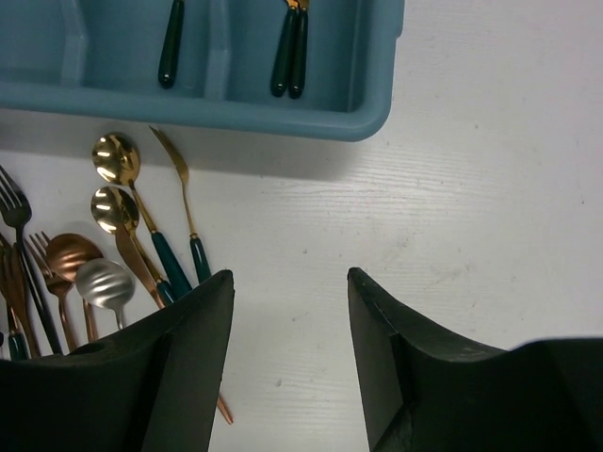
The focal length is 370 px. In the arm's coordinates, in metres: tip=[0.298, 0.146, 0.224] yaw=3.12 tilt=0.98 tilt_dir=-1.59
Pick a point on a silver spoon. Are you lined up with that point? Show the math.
Silver spoon: at (104, 282)
Going straight down, the gripper lands at: (299, 272)
Error right in the image ≈ -0.174 m
Error up in the image ≈ -0.007 m
Image right, in the arm's axes = (cos(yaw), sin(yaw)) = (cos(3.12), sin(3.12)) = (-1.000, 0.022)
Image up, in the arm's axes = (-sin(yaw), cos(yaw)) = (-0.022, -1.000)
Move = error right × image right + error up × image up = -0.174 × (-1.000, 0.022) + (-0.007) × (-0.022, -1.000) = (0.174, 0.003) m
Goal = tip + move = (0.298, 0.146) + (0.174, 0.003) = (0.472, 0.149) m
Length of the move = √(0.174² + 0.003²) = 0.174 m
Lined up (within 0.02 m)? 0.174 ≥ 0.02, so no
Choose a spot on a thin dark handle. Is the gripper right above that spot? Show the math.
Thin dark handle: at (168, 63)
Going straight down, the gripper lands at: (299, 272)
Error right in the image ≈ -0.120 m
Error up in the image ≈ 0.194 m
Image right, in the arm's axes = (cos(yaw), sin(yaw)) = (cos(3.12), sin(3.12)) = (-1.000, 0.022)
Image up, in the arm's axes = (-sin(yaw), cos(yaw)) = (-0.022, -1.000)
Move = error right × image right + error up × image up = -0.120 × (-1.000, 0.022) + 0.194 × (-0.022, -1.000) = (0.116, -0.197) m
Goal = tip + move = (0.298, 0.146) + (0.116, -0.197) = (0.414, -0.051) m
Length of the move = √(0.116² + (-0.197)²) = 0.229 m
Lined up (within 0.02 m)? 0.229 ≥ 0.02, so no
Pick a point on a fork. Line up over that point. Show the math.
Fork: at (57, 286)
Going straight down, the gripper lands at: (299, 272)
Error right in the image ≈ -0.224 m
Error up in the image ≈ -0.011 m
Image right, in the arm's axes = (cos(yaw), sin(yaw)) = (cos(3.12), sin(3.12)) = (-1.000, 0.022)
Image up, in the arm's axes = (-sin(yaw), cos(yaw)) = (-0.022, -1.000)
Move = error right × image right + error up × image up = -0.224 × (-1.000, 0.022) + (-0.011) × (-0.022, -1.000) = (0.224, 0.006) m
Goal = tip + move = (0.298, 0.146) + (0.224, 0.006) = (0.522, 0.152) m
Length of the move = √(0.224² + 0.006²) = 0.224 m
Lined up already (within 0.02 m)? 0.224 ≥ 0.02, so no
